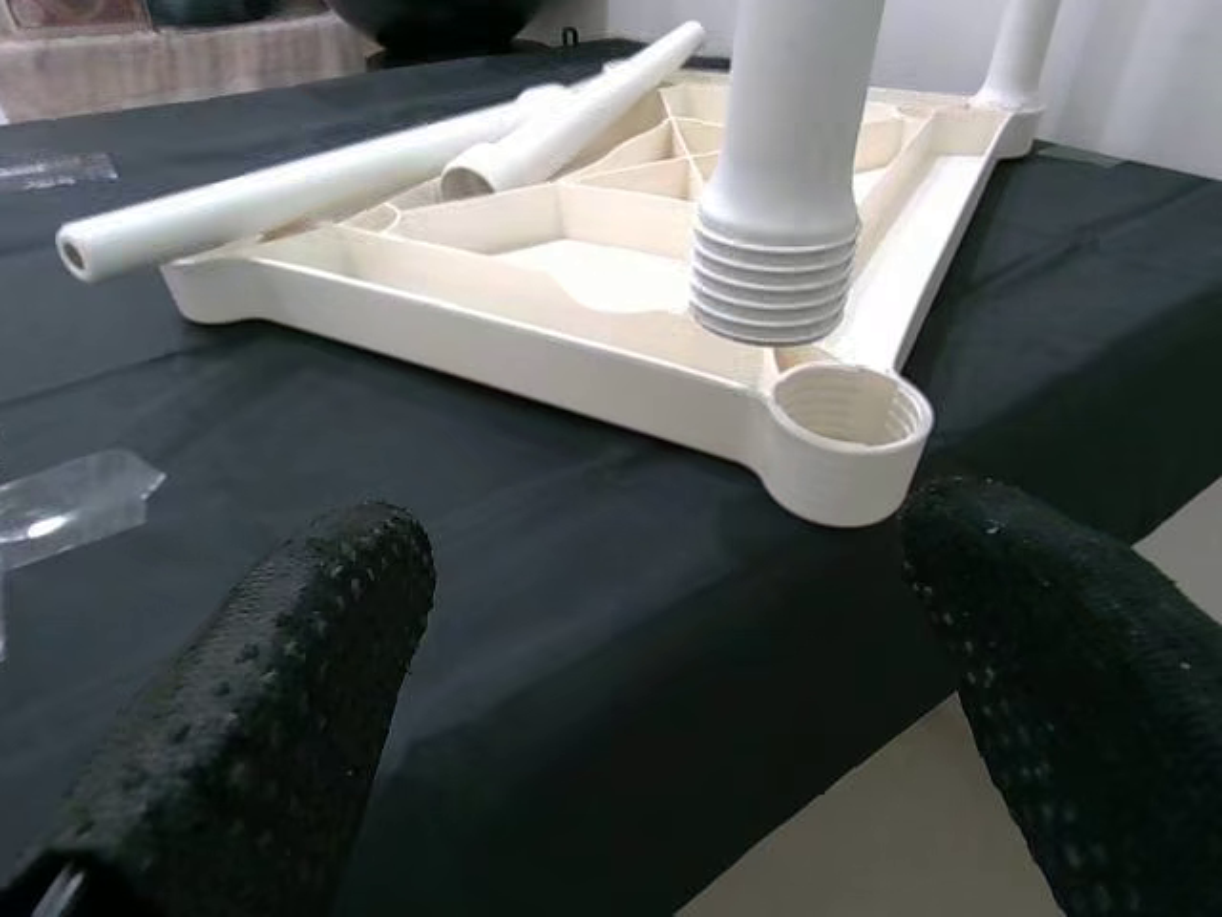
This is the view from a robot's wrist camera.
What does the round corner socket measure across? Measure in cm. Reply in plain English. -> For the round corner socket, the width is 4.4 cm.
How far is the round corner socket from me, looking through this camera? Measure in cm. Reply in plain English. -> In camera coordinates, the round corner socket has a depth of 24.8 cm.
